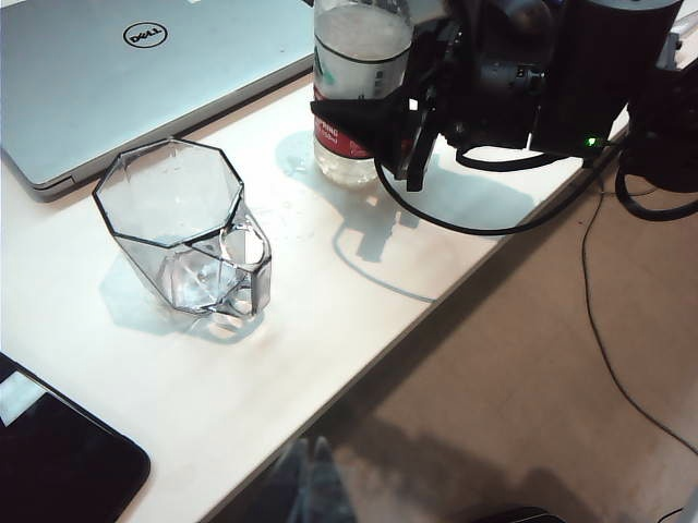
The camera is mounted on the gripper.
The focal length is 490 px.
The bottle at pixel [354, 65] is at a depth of 336 millimetres.
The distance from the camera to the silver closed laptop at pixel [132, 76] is 445 millimetres.
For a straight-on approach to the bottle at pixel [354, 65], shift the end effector 4 millimetres to the right and 33 millimetres up.
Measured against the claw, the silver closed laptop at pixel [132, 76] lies left.
